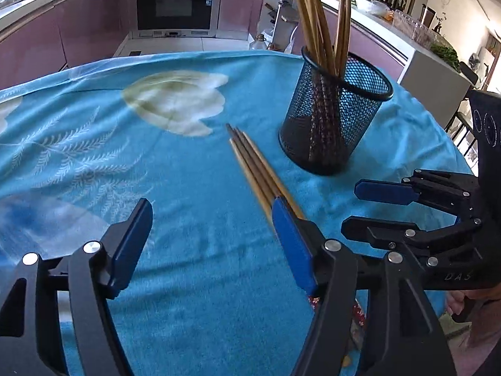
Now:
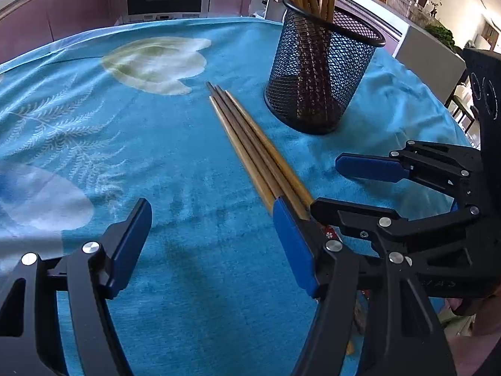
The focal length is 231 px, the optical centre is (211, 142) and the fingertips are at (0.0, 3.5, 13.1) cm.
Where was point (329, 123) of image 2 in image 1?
[337, 165]
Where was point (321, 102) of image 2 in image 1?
[331, 145]
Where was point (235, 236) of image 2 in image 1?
[253, 269]
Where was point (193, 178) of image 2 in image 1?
[216, 218]
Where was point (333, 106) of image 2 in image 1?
[342, 148]
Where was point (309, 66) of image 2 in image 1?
[322, 114]
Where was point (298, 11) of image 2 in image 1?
[315, 67]
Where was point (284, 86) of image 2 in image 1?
[297, 128]
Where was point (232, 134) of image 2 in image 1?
[250, 176]
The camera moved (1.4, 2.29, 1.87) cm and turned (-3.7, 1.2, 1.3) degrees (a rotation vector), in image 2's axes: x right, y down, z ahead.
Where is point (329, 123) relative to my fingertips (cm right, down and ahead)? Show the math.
Match in image 1: (337, 165)
Lens distortion: too large to triangulate
Estimated depth ≈ 18.5 cm
Right of the camera ≈ 10.5 cm
Down from the camera ≈ -1.6 cm
From the fingertips = (right, down, depth) - fingertips = (10.5, -1.6, 18.5) - (0.0, 3.5, 13.1) = (10.5, -5.1, 5.4) cm
Between the fingers? no
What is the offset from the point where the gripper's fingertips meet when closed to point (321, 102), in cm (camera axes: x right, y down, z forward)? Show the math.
Match in image 1: (331, 145)
Lens distortion: too large to triangulate
Estimated depth ≈ 16.9 cm
Right of the camera ≈ 8.8 cm
Down from the camera ≈ -3.2 cm
From the fingertips = (right, down, depth) - fingertips = (8.8, -3.2, 16.9) - (0.0, 3.5, 13.1) = (8.8, -6.7, 3.8) cm
Between the fingers? no
